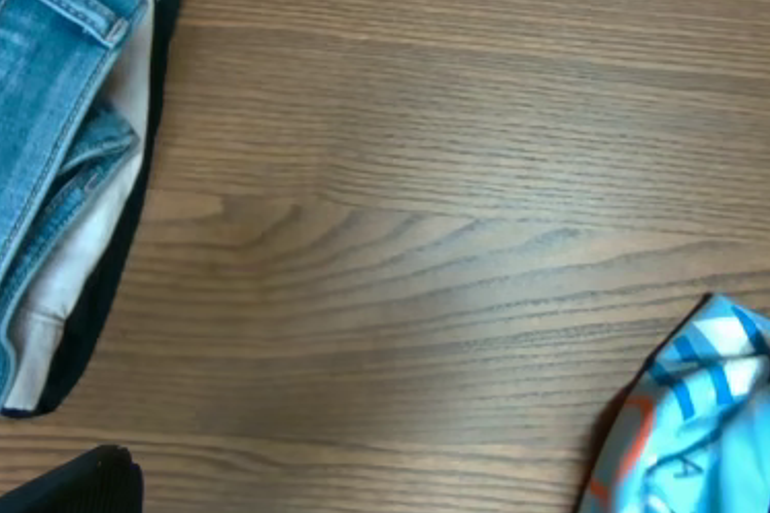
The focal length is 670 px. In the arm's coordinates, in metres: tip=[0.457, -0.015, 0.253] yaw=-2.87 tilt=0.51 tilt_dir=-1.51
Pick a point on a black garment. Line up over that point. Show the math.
Black garment: pixel (95, 305)
Where the gripper would land: (402, 333)
Gap right in the picture ≈ -0.148 m
Gap up in the picture ≈ 0.013 m
Picture right, in the arm's axes = (cos(yaw), sin(yaw)) = (cos(-2.87), sin(-2.87)) = (-0.963, -0.268)
Picture up, in the arm's axes = (-sin(yaw), cos(yaw)) = (0.268, -0.963)
Move = gap right * picture right + gap up * picture up = -0.148 * (-0.963, -0.268) + 0.013 * (0.268, -0.963) = (0.146, 0.027) m
Goal = tip + move = (0.457, -0.015) + (0.146, 0.027) = (0.603, 0.012) m
Distance to move = sqrt(0.146^2 + 0.027^2) = 0.148 m
Lined up to begin with (within 0.02 m)? 0.148 >= 0.02, so no
